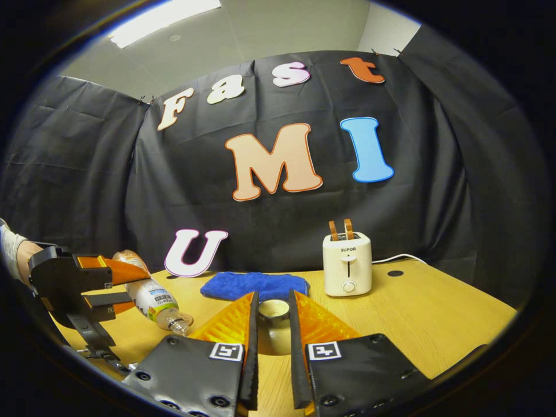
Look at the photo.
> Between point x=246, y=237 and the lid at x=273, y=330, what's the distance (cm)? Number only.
70.2
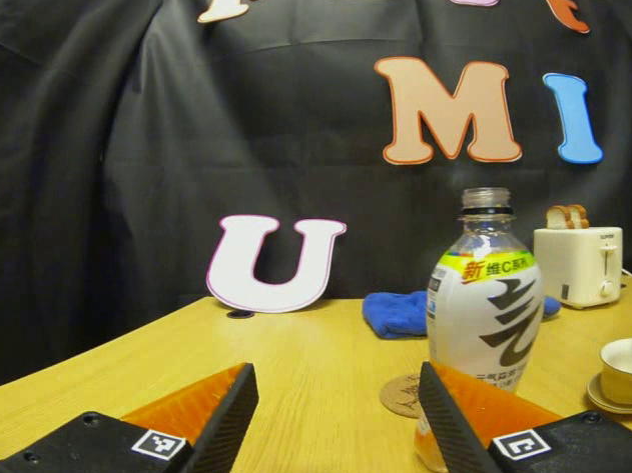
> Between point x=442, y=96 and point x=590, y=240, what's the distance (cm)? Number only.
56.2
